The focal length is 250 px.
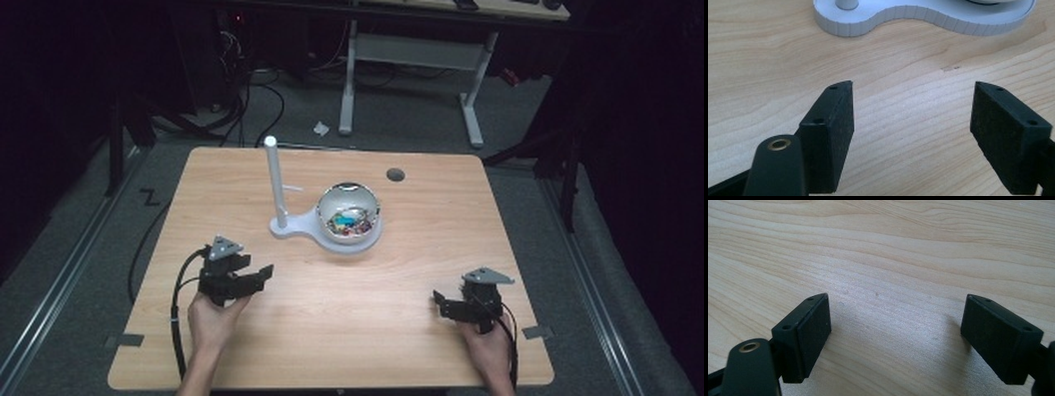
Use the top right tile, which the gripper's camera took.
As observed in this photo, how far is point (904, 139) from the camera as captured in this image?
17.5 centimetres

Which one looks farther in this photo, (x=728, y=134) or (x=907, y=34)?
(x=907, y=34)

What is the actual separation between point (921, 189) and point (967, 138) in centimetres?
5.2

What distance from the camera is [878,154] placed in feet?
0.55

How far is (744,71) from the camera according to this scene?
0.18 metres

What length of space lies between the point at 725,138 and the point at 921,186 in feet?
0.42

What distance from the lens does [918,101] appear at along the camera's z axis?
7.56 inches

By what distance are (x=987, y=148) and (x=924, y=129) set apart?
90mm

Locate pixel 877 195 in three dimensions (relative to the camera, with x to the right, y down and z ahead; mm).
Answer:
(-2, 60, 155)

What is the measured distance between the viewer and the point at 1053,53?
0.24m

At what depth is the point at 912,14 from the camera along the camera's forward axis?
0.764ft

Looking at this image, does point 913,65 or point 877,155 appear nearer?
point 877,155

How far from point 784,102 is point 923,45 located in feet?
0.41

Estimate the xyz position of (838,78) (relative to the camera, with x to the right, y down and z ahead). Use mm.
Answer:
(-33, -15, 193)

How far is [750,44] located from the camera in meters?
0.20

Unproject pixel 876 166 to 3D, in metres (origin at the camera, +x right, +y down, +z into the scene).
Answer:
(-0.003, 0.045, 0.164)

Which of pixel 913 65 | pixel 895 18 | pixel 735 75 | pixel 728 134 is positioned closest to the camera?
pixel 728 134

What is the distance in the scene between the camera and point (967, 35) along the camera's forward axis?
23.5cm

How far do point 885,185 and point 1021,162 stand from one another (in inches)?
4.01

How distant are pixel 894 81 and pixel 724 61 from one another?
0.427 ft

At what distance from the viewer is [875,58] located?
0.21 m

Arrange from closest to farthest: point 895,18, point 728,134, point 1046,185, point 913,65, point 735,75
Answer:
1. point 1046,185
2. point 728,134
3. point 735,75
4. point 913,65
5. point 895,18

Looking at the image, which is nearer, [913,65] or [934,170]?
[934,170]
